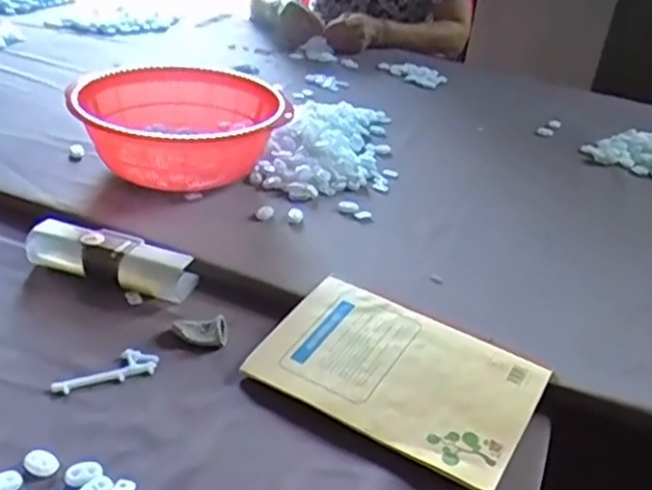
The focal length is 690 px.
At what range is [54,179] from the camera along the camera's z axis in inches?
30.83

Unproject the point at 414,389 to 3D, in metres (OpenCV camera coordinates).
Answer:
(0.067, 0.110, 0.523)

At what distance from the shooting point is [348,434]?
1.620 feet

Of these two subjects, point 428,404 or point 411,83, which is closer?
point 428,404

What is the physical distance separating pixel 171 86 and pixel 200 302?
0.345 m

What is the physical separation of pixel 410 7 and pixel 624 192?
2.851 ft

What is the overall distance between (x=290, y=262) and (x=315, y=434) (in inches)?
10.08

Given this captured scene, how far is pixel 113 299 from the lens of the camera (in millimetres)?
613

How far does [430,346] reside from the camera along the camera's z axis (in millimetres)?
562

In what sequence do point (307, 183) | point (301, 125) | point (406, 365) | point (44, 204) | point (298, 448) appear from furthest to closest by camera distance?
1. point (301, 125)
2. point (307, 183)
3. point (44, 204)
4. point (406, 365)
5. point (298, 448)

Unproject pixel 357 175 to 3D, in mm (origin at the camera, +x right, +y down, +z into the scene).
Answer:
(39, -88, 858)

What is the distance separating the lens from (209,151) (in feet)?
2.568

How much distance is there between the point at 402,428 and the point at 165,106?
549mm

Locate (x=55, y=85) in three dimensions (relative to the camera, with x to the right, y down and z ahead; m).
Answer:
(-0.406, -0.240, 1.029)

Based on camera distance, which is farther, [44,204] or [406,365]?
[44,204]

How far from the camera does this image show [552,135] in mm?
1104

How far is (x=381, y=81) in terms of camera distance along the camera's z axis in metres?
1.304

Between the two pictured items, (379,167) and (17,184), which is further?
(379,167)

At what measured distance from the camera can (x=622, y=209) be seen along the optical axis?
967 millimetres

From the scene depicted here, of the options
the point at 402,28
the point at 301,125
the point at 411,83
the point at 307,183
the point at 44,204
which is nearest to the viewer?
the point at 44,204

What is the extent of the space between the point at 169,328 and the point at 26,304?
0.135 metres

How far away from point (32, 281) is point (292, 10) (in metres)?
0.935

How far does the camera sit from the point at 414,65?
1349mm
